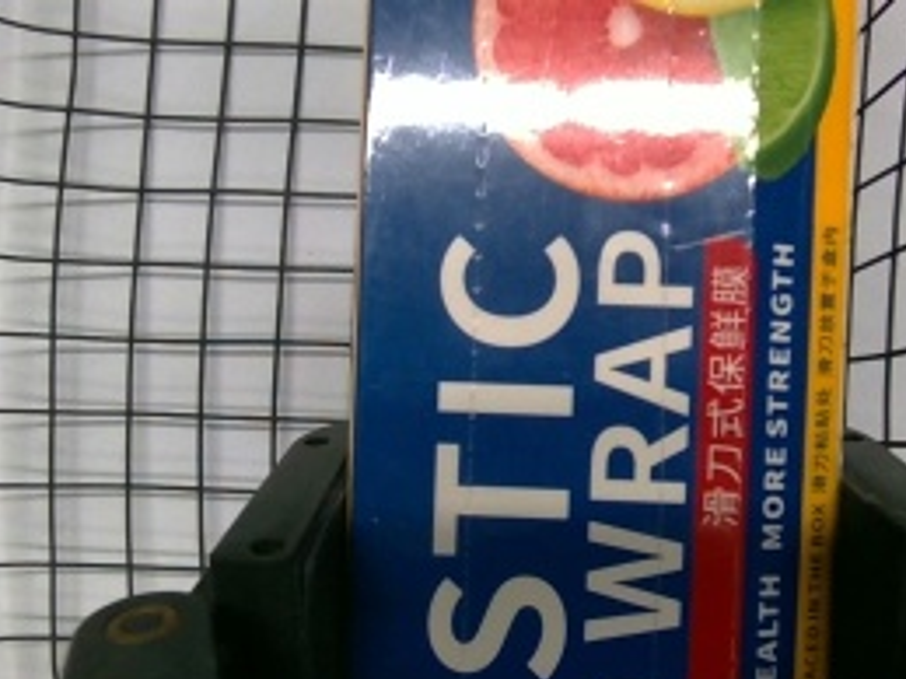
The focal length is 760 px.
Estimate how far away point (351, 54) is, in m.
0.136
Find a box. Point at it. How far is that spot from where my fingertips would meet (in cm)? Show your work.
Where the fingertips would meet: pixel (573, 464), depth ≈ 11.2 cm
Box: pixel (603, 236), depth ≈ 6.8 cm
Ahead = object depth - fingertip depth = 6.8 - 11.2 = -4.4 cm
Right of the fingertips ≈ -0.1 cm
Down from the fingertips ≈ -2.3 cm
Total distance = √(ahead² + right² + down²) = √((-4.4)² + (-0.1)² + (-2.3)²) = 5.0 cm
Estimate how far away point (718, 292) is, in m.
0.068
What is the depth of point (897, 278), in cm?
13.9
